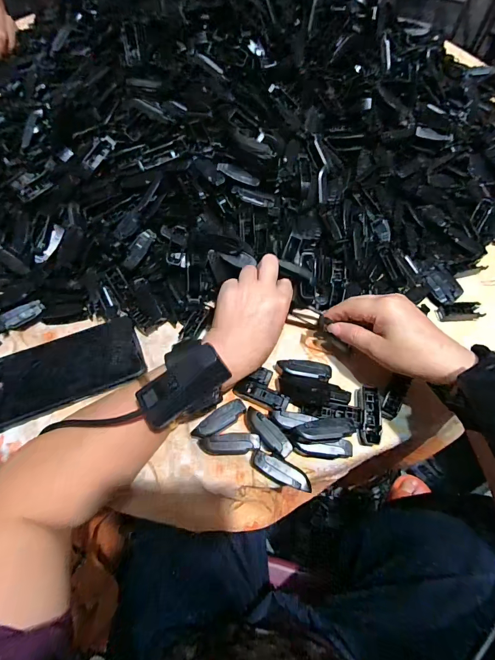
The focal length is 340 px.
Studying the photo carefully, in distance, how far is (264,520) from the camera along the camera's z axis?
1.141 ft

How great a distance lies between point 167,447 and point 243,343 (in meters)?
0.121

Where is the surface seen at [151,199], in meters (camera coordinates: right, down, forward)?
(-0.106, -0.143, 0.377)

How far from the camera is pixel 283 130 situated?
41.1 cm

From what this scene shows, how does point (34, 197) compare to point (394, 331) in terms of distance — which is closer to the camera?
point (394, 331)

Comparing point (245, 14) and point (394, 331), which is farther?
point (245, 14)

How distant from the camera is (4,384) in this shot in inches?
13.60

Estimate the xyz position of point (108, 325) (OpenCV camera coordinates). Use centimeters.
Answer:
(-15.5, -0.5, 38.2)

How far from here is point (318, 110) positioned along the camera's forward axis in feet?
1.405

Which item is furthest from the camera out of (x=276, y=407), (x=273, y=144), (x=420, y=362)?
(x=273, y=144)

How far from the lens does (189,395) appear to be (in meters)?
0.258

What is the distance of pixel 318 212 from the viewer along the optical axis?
39.4 cm

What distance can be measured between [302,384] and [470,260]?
10.75 inches

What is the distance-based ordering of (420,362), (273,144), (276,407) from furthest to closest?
(273,144) > (276,407) > (420,362)

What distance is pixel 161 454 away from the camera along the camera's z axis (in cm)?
31.9

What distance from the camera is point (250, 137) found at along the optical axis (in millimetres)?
360

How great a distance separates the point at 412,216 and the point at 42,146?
453 mm

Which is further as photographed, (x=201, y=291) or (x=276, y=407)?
(x=201, y=291)

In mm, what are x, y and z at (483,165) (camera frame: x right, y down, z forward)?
(335, -234, 487)

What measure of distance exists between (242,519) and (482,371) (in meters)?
0.248

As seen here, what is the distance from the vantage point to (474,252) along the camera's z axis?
1.393ft

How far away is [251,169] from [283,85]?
13.6 cm

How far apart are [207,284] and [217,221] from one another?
0.240ft
